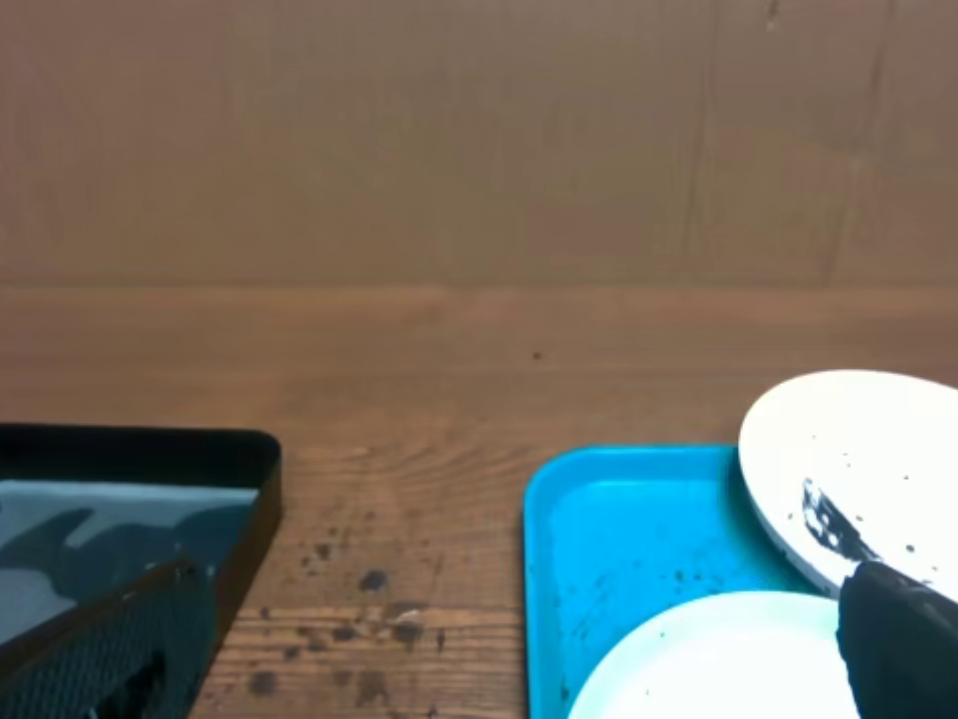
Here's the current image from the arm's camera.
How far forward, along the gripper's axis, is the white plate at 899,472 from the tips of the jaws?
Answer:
approx. 0.227m
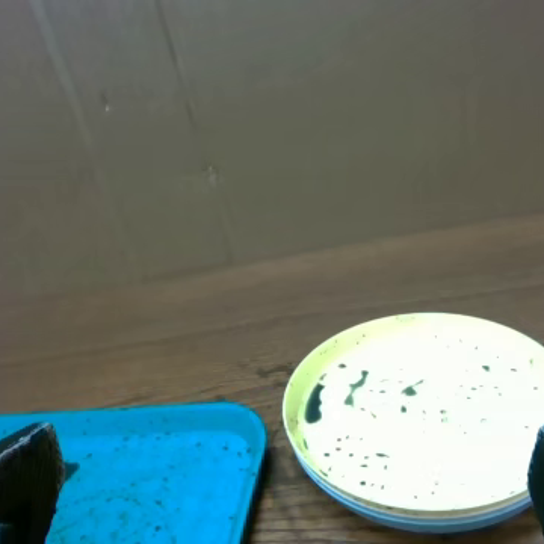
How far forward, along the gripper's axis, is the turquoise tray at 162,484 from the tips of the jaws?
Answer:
approx. 0.170m
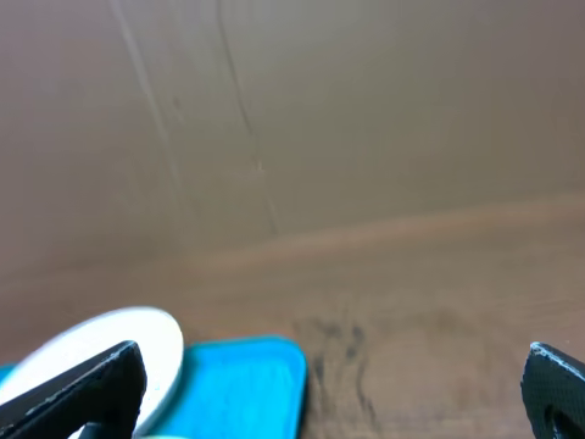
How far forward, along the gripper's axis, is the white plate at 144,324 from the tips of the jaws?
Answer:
approx. 0.268m
